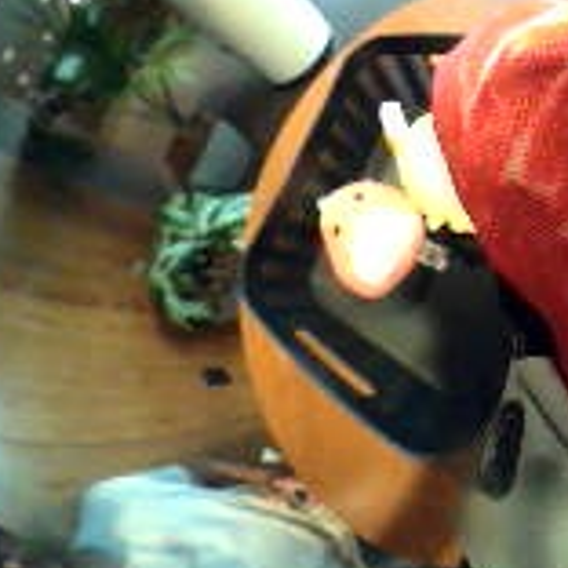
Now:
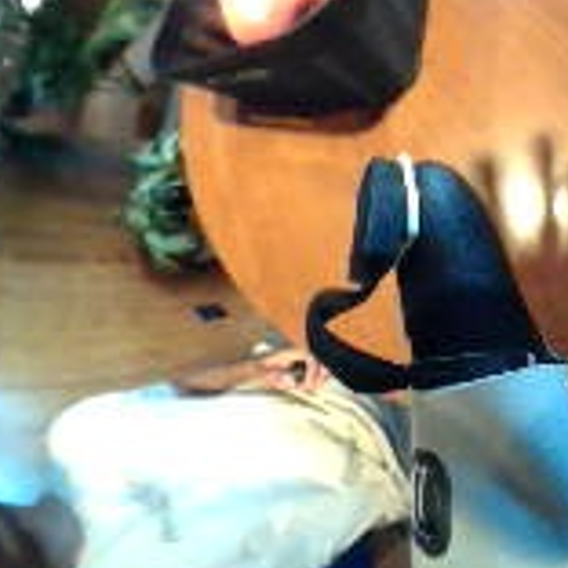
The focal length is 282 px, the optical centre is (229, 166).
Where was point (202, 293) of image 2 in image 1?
[208, 353]
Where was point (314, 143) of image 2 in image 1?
hidden
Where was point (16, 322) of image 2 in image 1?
[34, 371]
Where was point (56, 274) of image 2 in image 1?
[73, 319]
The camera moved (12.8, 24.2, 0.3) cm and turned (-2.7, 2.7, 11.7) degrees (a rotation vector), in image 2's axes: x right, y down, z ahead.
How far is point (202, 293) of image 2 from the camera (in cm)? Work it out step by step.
In image 1: (208, 353)
Lens distortion: too large to triangulate
Depth ≈ 107.5 cm
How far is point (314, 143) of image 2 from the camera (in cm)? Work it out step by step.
In image 1: hidden, so can't triangulate
Depth ≈ 28.2 cm
